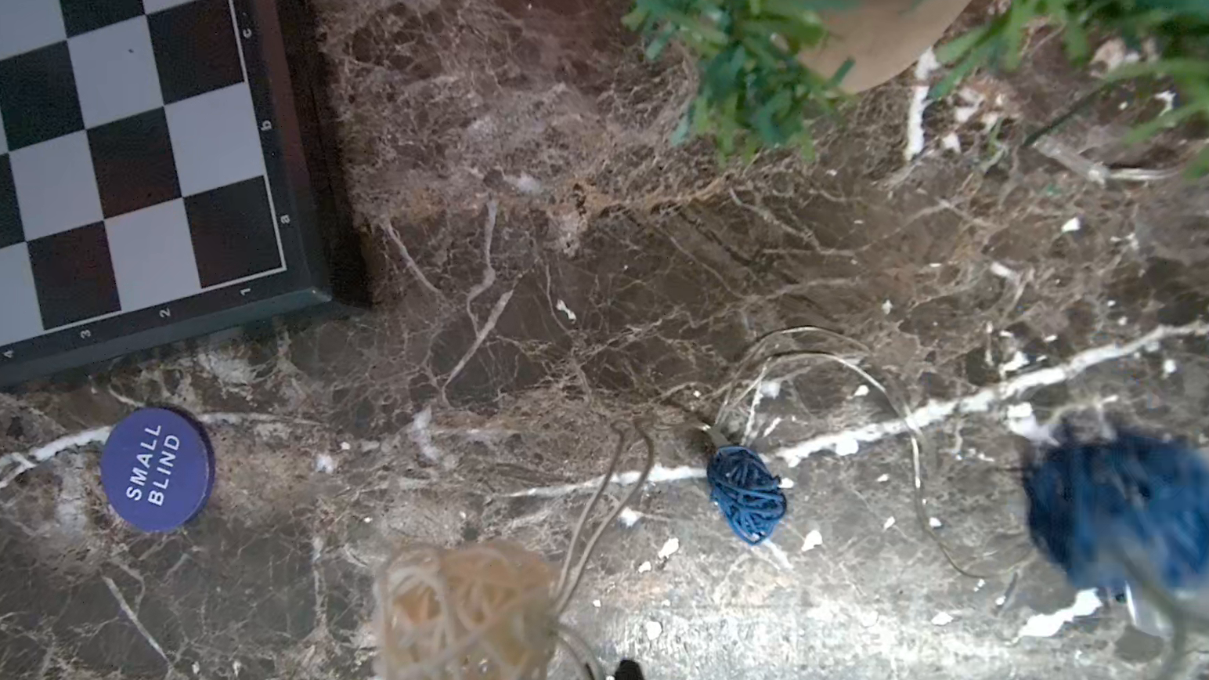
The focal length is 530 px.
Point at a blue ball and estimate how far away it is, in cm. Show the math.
Position in the image: (1126, 494)
Opposite edges: (1120, 591), (1130, 431)
Apparent span = sqrt((1130 - 1120)^2 + (591 - 431)^2) = 160 px
Real span ≈ 5.5 cm
Depth = focal length * real span / apparent span = 530 * 5.5 / 160 = 18.2 cm
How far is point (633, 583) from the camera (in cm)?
20.6
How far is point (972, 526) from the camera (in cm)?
19.7
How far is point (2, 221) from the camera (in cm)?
19.4
